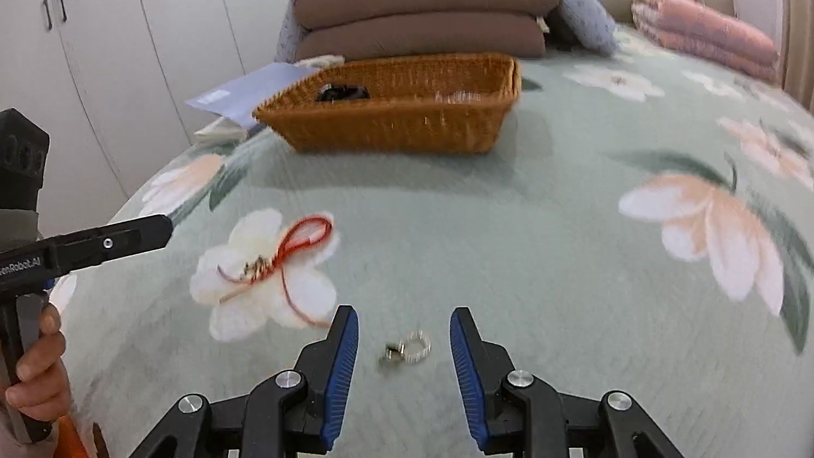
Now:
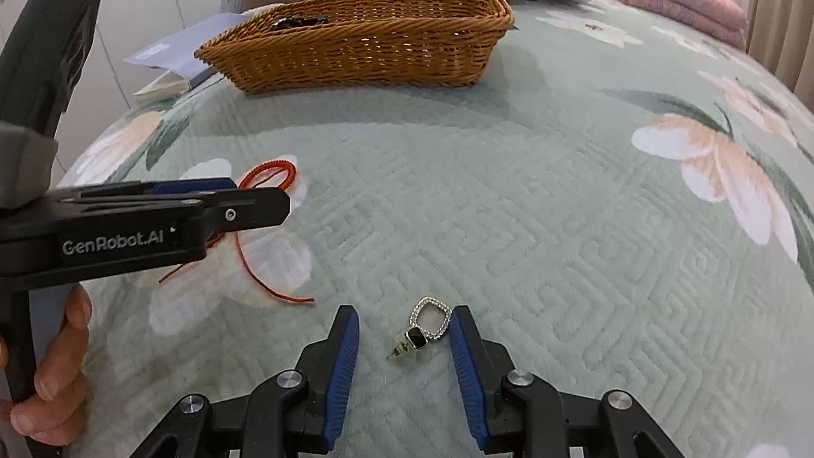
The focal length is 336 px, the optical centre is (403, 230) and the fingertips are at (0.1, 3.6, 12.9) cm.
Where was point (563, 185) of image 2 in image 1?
[542, 250]
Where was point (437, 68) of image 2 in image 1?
[453, 141]
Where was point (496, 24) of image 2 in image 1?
[502, 103]
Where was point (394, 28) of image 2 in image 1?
[416, 107]
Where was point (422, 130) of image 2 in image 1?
[434, 197]
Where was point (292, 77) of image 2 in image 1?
[334, 140]
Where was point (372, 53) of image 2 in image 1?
[400, 126]
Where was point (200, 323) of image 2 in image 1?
[249, 337]
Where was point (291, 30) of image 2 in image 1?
[333, 103]
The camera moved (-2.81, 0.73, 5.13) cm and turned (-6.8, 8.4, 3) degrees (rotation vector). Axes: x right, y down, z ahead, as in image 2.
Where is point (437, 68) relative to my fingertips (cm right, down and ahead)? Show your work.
Same point in image 1: (453, 141)
Lens distortion: small
With the camera's turn undone = (453, 141) rotated by (6.8, -8.4, -3) degrees = (398, 97)
Disparity in x = 398 - 437 = -39 px
Pixels from centre = 398 - 403 = -5 px
Depth = (focal length × move right - pixels from centre × move ahead) / disparity = (336 × (-2.81) - (-5) × 5.13) / (-39) = (-944.16 - (-25.65)) / (-39) = -918.51 / (-39) = 23.6 cm
Right of the camera ≈ 2.6 cm
Down from the camera ≈ -12.5 cm
Offset = (right, down, depth) - fingertips = (2.6, -12.5, 23.6) - (0.1, 3.6, 12.9) = (2.5, -16.1, 10.7) cm
Would closing now pinch that exact spot? no
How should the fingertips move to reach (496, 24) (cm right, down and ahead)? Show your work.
Same point in image 1: (502, 103)
Lens distortion: too large to triangulate
Depth by eye ≈ 19.2 cm
Right of the camera ≈ 6.3 cm
Down from the camera ≈ -14.0 cm
Offset = (right, down, depth) - fingertips = (6.3, -14.0, 19.2) - (0.1, 3.6, 12.9) = (6.2, -17.6, 6.3) cm
Would closing now pinch that exact spot? no
